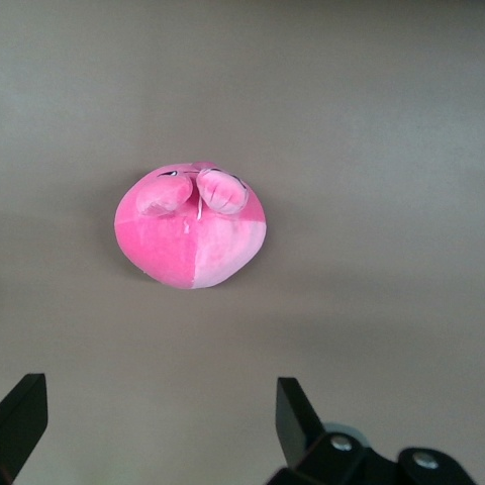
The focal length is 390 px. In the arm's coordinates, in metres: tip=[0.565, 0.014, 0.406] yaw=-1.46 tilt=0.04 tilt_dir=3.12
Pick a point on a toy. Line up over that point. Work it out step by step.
Toy: at (191, 225)
Where the gripper would land: (180, 258)
Offset right in the image ≈ 0.012 m
Offset up in the image ≈ 0.038 m
Image right, in the arm's axes = (cos(yaw), sin(yaw)) = (cos(-1.46), sin(-1.46)) = (0.111, -0.994)
Image up, in the arm's axes = (-sin(yaw), cos(yaw)) = (0.994, 0.111)
Move = offset right × image right + offset up × image up = 0.012 × (0.111, -0.994) + 0.038 × (0.994, 0.111) = (0.039, -0.008) m
Goal = tip + move = (0.565, 0.014) + (0.039, -0.008) = (0.604, 0.006) m
Distance to move = √(0.039² + (-0.008)²) = 0.040 m
Lined up before moving (within 0.02 m)? 0.040 ≥ 0.02, so no
